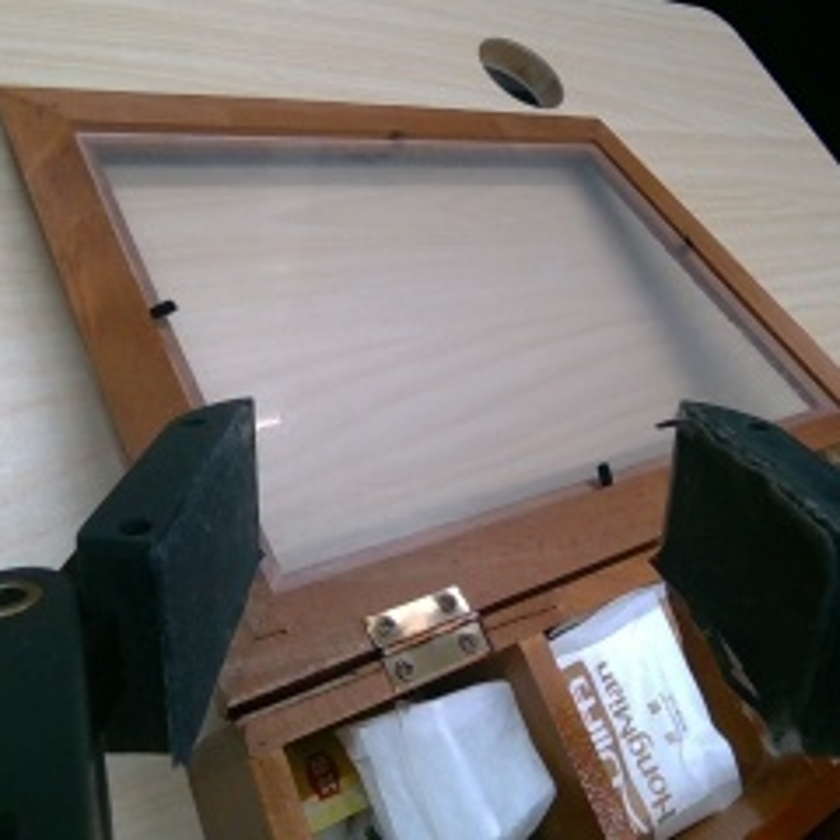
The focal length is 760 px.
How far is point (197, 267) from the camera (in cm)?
23.6
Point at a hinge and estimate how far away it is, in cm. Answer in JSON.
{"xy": [432, 635], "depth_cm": 15.4}
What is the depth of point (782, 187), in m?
0.443
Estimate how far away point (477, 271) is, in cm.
29.2
